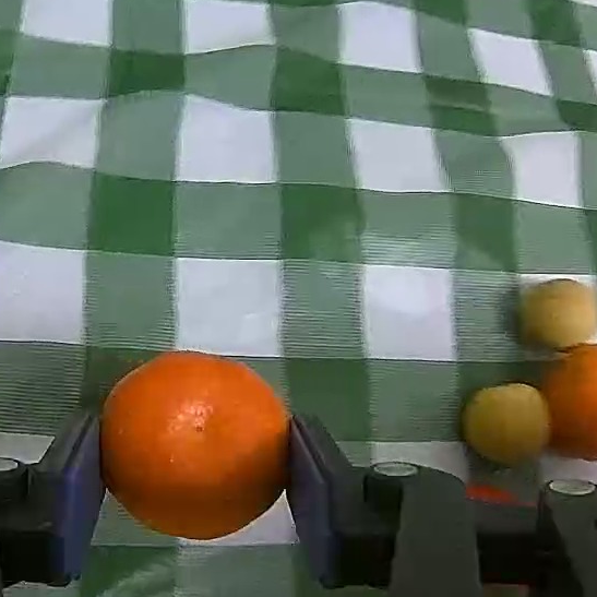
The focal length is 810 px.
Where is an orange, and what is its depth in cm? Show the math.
Location: (195, 443)
Edge pixels: (194, 353), (194, 540)
Span in pixels = 540 − 353 = 187 px
Real span ≈ 3.4 cm
Distance from the camera = focal length × real span ÷ span in pixels = 810 × 3.4 ÷ 187 = 14.7 cm
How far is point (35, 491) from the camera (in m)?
0.10
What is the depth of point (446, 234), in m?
0.28
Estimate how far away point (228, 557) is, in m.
0.22
